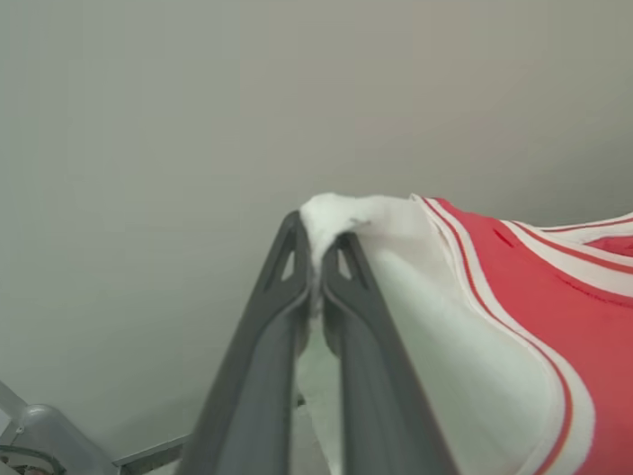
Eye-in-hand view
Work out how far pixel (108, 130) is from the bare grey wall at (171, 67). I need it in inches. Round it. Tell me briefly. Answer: About 3 in.
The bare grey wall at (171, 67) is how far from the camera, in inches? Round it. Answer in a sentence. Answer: I'd estimate 12 in.
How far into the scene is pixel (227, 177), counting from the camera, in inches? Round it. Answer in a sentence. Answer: I'd say 15 in.
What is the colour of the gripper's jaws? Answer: The gripper's jaws are dark grey.
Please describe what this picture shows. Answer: The picture shows a two-jawed gripper holding a piece of red and white fabric in front of a plain, greyish wall.
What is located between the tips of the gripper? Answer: A white part of a piece of fabric is between the tips of the gripper.
